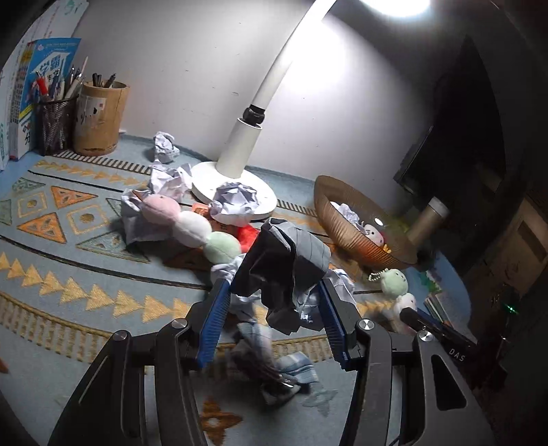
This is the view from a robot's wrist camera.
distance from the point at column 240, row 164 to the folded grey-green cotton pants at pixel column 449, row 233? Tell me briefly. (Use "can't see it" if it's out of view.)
can't see it
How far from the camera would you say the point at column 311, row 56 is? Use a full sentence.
The point at column 311, row 56 lies at roughly 307 millimetres from the camera.
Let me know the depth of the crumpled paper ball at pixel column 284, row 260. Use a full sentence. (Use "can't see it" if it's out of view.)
The camera sees the crumpled paper ball at pixel column 284, row 260 at a depth of 103 millimetres.
